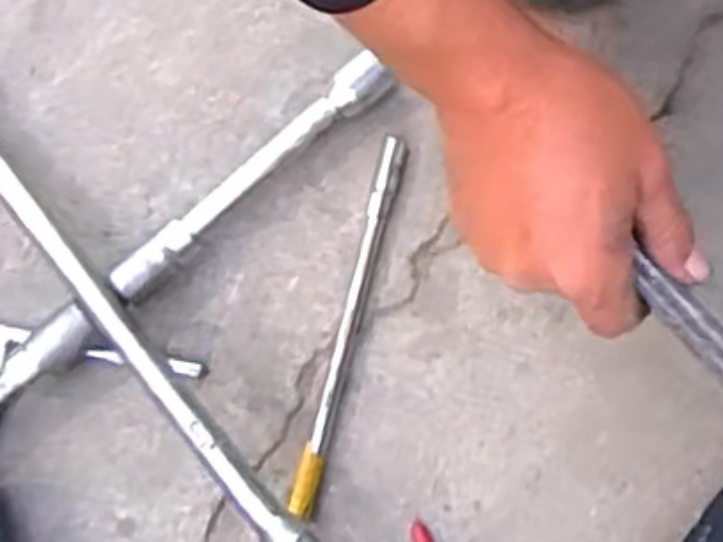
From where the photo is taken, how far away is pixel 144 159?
1.882ft

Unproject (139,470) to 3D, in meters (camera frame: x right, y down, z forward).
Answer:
(-0.103, 0.092, 0.559)

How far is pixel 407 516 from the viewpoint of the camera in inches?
21.31

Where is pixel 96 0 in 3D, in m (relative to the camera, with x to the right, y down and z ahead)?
(-0.138, -0.142, 0.586)

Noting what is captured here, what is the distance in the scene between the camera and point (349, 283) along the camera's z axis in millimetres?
550

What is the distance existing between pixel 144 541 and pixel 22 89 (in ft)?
0.760

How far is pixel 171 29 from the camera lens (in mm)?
578

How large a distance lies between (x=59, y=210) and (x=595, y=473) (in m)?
0.292

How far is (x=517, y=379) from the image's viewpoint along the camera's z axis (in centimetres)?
54.3

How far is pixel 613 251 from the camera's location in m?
0.406

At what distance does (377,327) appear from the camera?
552mm

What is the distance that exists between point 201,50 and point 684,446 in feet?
1.018

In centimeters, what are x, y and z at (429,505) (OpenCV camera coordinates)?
(3.3, 10.8, 54.1)

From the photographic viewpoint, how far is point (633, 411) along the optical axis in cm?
53.3

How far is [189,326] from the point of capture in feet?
1.847
